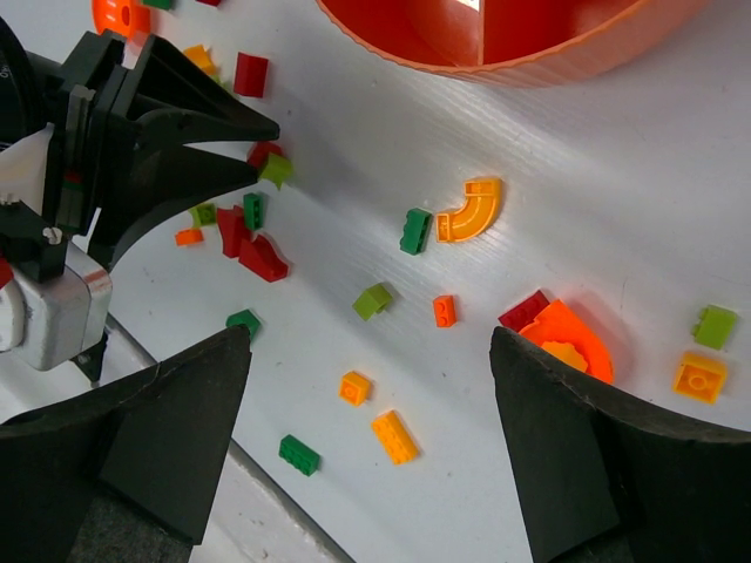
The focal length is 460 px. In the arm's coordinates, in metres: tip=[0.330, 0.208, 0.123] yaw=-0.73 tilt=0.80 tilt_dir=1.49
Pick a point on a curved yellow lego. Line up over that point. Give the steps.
Curved yellow lego: at (458, 225)
Going straight down, the gripper lands at: (489, 266)
Offset right in the picture ≈ -0.015 m
Offset up in the picture ≈ 0.020 m
Picture right, in the arm's axes = (cos(yaw), sin(yaw)) = (cos(-0.73), sin(-0.73)) = (0.745, -0.667)
Picture up, in the arm's axes = (-sin(yaw), cos(yaw)) = (0.667, 0.745)
Move = offset right × picture right + offset up × picture up = -0.015 × (0.745, -0.667) + 0.020 × (0.667, 0.745) = (0.002, 0.025) m
Goal = tip + move = (0.330, 0.208) + (0.002, 0.025) = (0.332, 0.233) m
Length of the move = √(0.002² + 0.025²) = 0.025 m
Lined up before moving (within 0.02 m)? 0.025 ≥ 0.02, so no
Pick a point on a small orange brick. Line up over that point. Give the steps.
Small orange brick: at (356, 387)
Going straight down, the gripper lands at: (489, 266)
Offset right in the picture ≈ -0.080 m
Offset up in the picture ≈ -0.089 m
Picture right, in the arm's axes = (cos(yaw), sin(yaw)) = (cos(-0.73), sin(-0.73)) = (0.745, -0.667)
Picture up, in the arm's axes = (-sin(yaw), cos(yaw)) = (0.667, 0.745)
Move = offset right × picture right + offset up × picture up = -0.080 × (0.745, -0.667) + (-0.089) × (0.667, 0.745) = (-0.119, -0.013) m
Goal = tip + move = (0.330, 0.208) + (-0.119, -0.013) = (0.211, 0.195) m
Length of the move = √((-0.119)² + (-0.013)²) = 0.120 m
Lined up before moving (within 0.02 m)? 0.120 ≥ 0.02, so no
